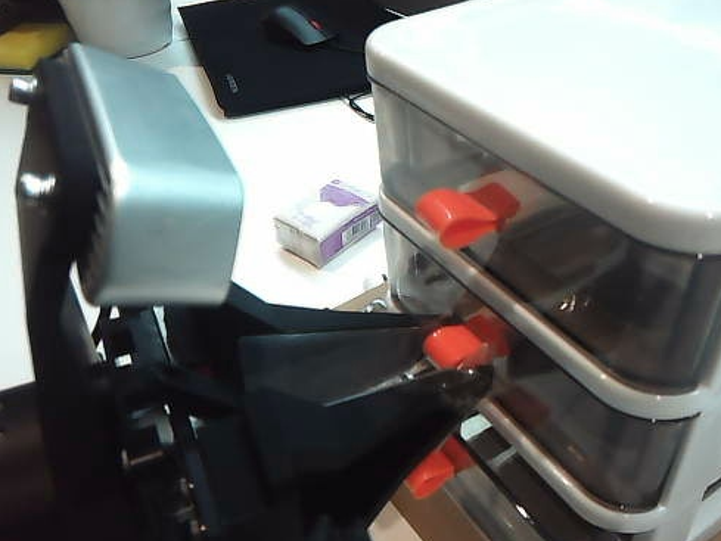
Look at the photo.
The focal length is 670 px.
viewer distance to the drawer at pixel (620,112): 0.162m
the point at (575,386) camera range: 0.183m
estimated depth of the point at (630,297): 0.154m
